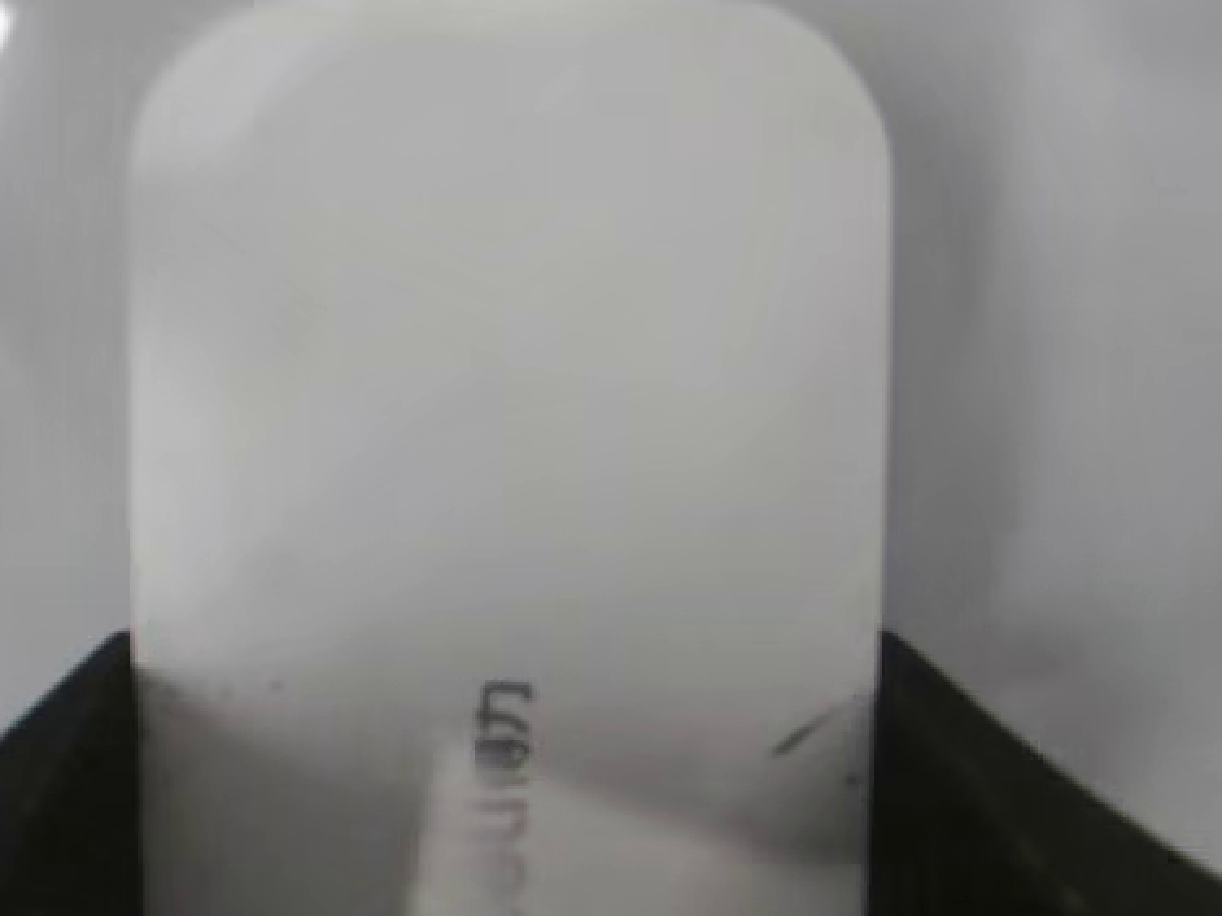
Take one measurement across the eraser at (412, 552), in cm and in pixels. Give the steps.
True size ≈ 6.4 cm
Endpoints: (133, 552), (880, 552)
Apparent size = 880 − 133 = 747 px
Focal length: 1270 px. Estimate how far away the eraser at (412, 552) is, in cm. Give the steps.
Distance from the camera = focal length × true size ÷ apparent size = 1270 × 6.4 ÷ 747 = 10.9 cm
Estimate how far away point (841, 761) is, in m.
0.105
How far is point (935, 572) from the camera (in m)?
0.143
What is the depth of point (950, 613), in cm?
14.3
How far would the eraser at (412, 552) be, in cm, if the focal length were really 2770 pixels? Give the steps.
Distance from the camera = focal length × true size ÷ apparent size = 2770 × 6.4 ÷ 747 = 23.7 cm
